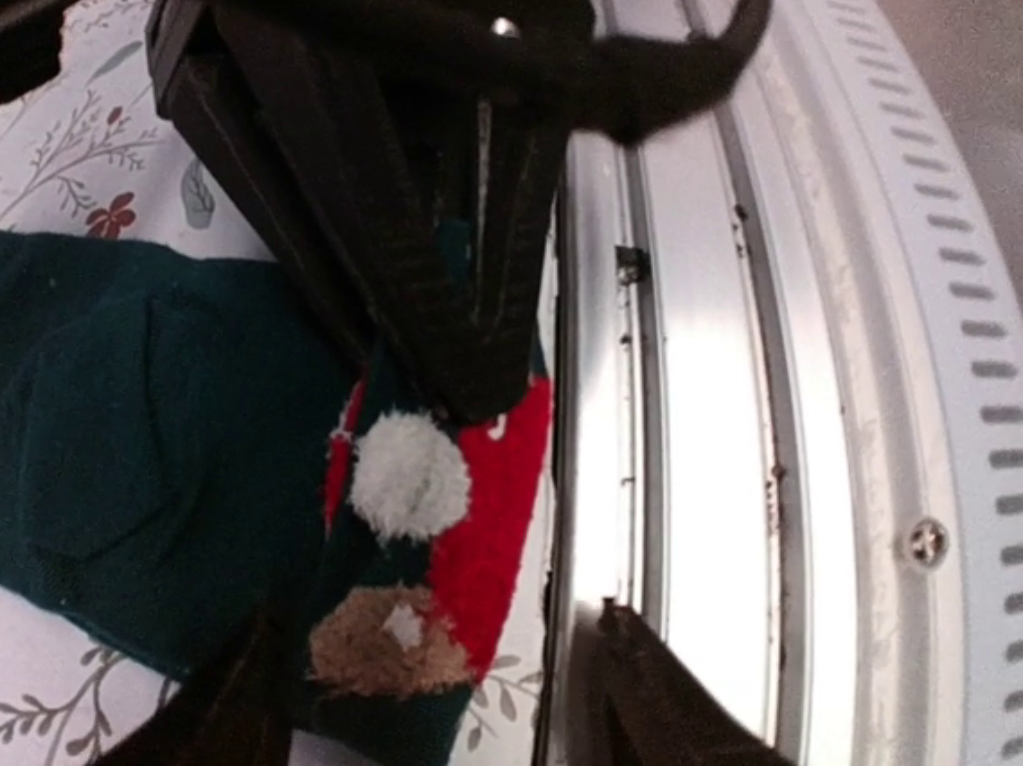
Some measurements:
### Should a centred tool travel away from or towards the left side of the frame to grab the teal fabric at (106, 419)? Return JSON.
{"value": "towards"}

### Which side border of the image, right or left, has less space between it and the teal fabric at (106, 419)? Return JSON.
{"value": "left"}

